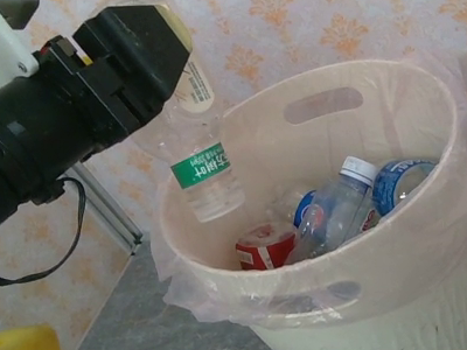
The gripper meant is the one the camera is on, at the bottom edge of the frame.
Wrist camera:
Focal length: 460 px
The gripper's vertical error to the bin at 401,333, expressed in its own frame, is 189 mm down.
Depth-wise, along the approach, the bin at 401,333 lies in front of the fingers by 194 mm.
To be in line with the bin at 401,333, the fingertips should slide 86 mm right.
